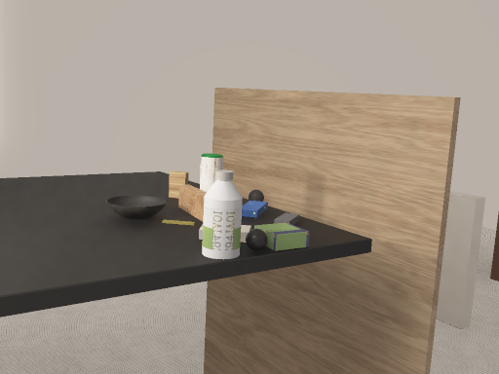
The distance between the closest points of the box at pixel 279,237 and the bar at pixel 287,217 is 0.08 meters.
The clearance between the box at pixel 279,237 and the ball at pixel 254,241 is 0.01 meters.
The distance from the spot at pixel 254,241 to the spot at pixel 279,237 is 0.05 meters.
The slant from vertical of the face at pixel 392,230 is 0°.
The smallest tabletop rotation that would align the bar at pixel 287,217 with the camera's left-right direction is 69°.
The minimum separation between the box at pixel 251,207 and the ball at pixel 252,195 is 0.01 meters.
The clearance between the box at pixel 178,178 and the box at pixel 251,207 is 0.18 meters.
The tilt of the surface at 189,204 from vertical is 0°.
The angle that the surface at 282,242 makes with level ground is 90°.
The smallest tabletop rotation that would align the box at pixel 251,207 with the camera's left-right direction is 76°.
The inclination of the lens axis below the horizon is 10°.
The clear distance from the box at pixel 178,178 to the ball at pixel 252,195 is 0.17 meters.
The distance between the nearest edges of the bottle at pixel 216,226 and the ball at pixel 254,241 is 0.02 meters.
